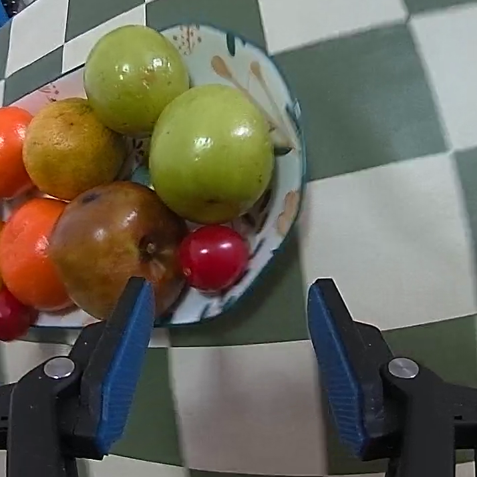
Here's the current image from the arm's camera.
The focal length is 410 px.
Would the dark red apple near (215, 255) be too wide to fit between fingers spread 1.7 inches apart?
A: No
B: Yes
A: No
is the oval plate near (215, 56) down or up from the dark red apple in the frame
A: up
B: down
A: up
